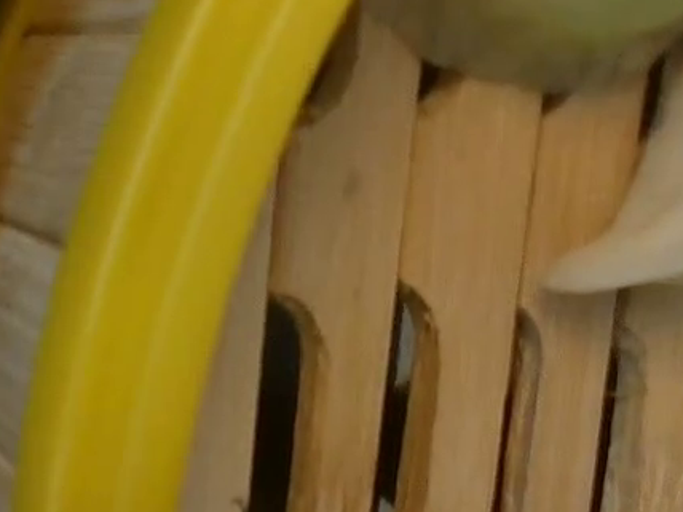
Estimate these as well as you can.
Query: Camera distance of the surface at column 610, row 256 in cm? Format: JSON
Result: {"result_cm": 14.5}
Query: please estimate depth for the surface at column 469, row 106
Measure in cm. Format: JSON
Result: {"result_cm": 14.2}
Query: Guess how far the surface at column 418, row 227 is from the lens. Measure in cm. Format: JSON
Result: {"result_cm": 14.2}
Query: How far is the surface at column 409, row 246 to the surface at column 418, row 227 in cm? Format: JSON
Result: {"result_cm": 0.2}
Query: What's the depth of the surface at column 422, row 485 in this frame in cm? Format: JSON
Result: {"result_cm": 14.6}
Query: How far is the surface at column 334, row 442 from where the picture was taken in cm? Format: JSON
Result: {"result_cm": 14.1}
